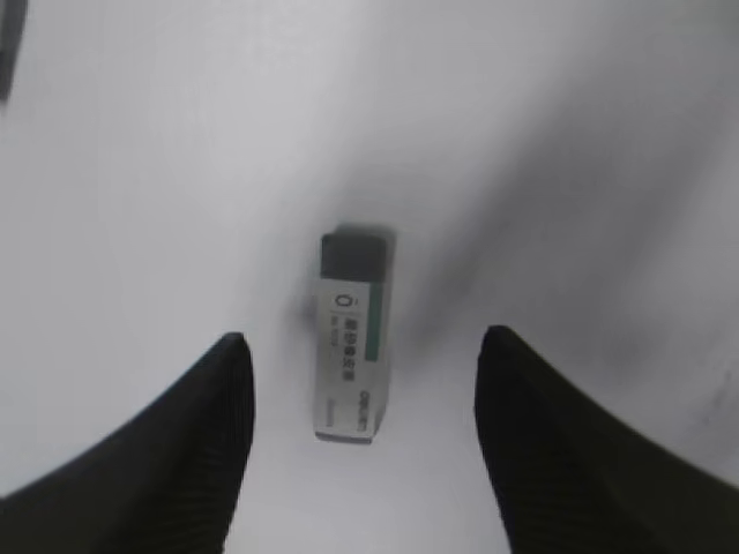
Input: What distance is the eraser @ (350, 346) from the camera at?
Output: 5.3 in
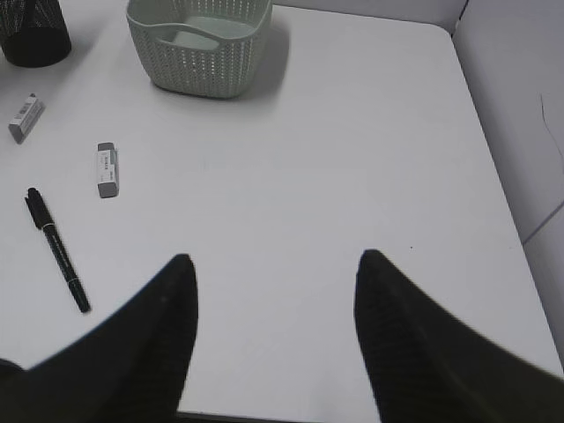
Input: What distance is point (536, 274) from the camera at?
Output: 16.5 in
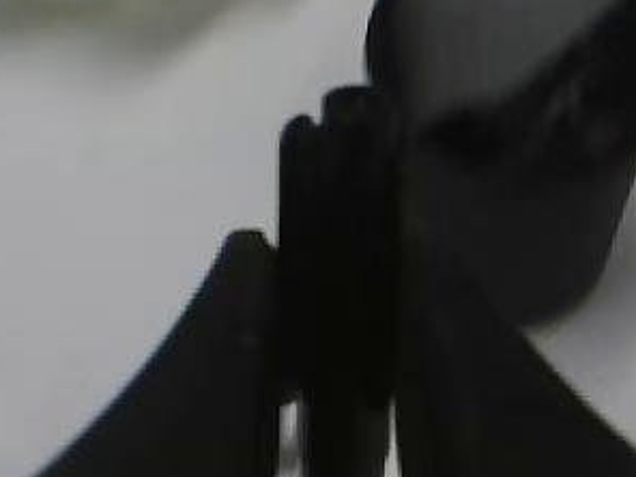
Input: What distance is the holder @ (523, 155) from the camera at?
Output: 10.4 in
